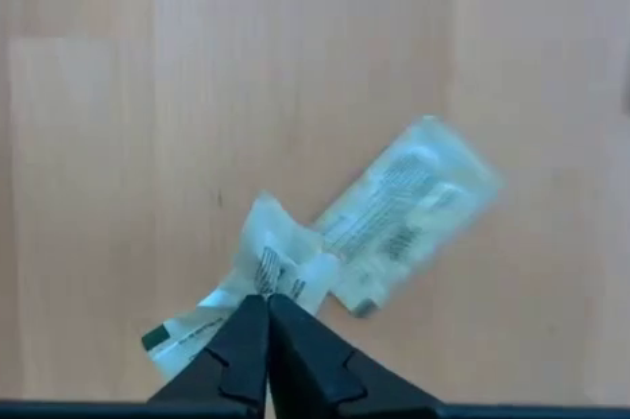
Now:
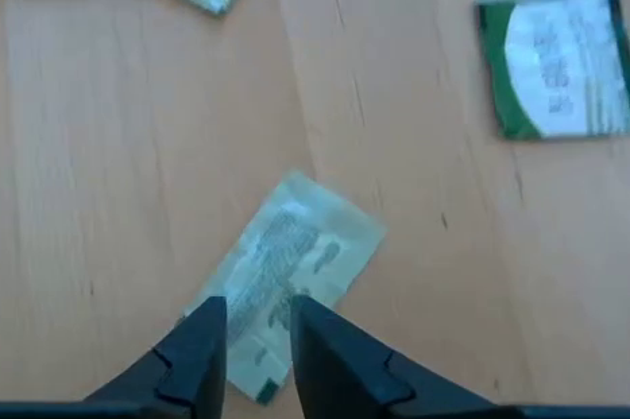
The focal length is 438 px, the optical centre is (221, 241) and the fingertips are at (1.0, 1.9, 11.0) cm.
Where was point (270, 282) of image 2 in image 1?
[387, 216]
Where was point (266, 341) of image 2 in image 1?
[374, 266]
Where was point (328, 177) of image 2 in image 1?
[457, 123]
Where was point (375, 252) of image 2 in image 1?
[486, 204]
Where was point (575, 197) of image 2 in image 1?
out of view
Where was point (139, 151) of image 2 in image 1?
[280, 70]
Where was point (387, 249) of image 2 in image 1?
[498, 204]
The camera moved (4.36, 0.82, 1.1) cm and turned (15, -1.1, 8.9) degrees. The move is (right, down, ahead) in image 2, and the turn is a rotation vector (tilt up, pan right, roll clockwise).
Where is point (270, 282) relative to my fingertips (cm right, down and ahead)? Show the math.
Same point in image 1: (387, 216)
Lens distortion: small
With the camera's turn undone = (387, 216) rotated by (-15, 1.1, -8.9) degrees = (402, 305)
Shift in x = 402 - 270 = 132 px
Pixels from centre = 402 - 221 = 181 px
Depth = (focal length * move right - pixels from centre * move ahead) / shift = (438 * 4.36 - 181 * 1.1) / 132 = (1909.68 - 199.1) / 132 = 1710.58 / 132 = 13.0 cm
Right of the camera = (x - centre x) * depth / focal length = (270 - 221) * 13.0 / 438 = 1.5 cm
Down from the camera = (y - centre y) * depth / focal length = (282 - 241) * 13.0 / 438 = 1.2 cm
Offset = (right, down, depth) - fingertips = (1.5, 1.2, 13.0) - (1.0, 1.9, 11.0) = (0.5, -0.7, 2.0) cm
Would the fingertips close on that exact spot? no
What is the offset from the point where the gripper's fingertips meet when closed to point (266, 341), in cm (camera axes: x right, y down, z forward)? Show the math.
Same point in image 1: (374, 266)
Lens distortion: small
With the camera's turn undone = (374, 266) rotated by (-15, 1.1, -8.9) degrees = (402, 359)
Shift in x = 402 - 266 = 136 px
Pixels from centre = 402 - 221 = 181 px
Depth = (focal length * move right - pixels from centre * move ahead) / shift = (438 * 4.36 - 181 * 1.1) / 136 = (1909.68 - 199.1) / 136 = 1710.58 / 136 = 12.6 cm
Right of the camera = (x - centre x) * depth / focal length = (266 - 221) * 12.6 / 438 = 1.3 cm
Down from the camera = (y - centre y) * depth / focal length = (341 - 241) * 12.6 / 438 = 2.9 cm
Offset = (right, down, depth) - fingertips = (1.3, 2.9, 12.6) - (1.0, 1.9, 11.0) = (0.3, 1.0, 1.6) cm
Would the fingertips close on that exact spot? maybe
